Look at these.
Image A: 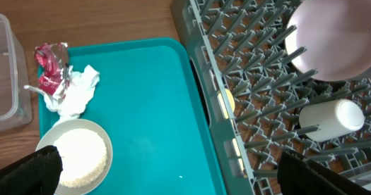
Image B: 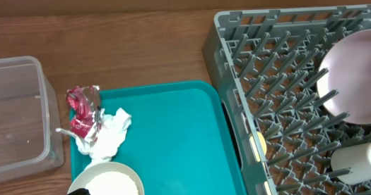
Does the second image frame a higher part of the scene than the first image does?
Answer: yes
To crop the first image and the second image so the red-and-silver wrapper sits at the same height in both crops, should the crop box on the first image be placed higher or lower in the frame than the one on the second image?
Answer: higher
